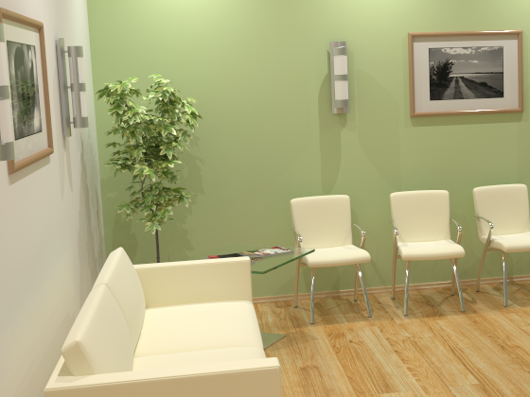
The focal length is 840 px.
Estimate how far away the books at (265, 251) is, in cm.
593.8
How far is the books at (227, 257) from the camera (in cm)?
572.1
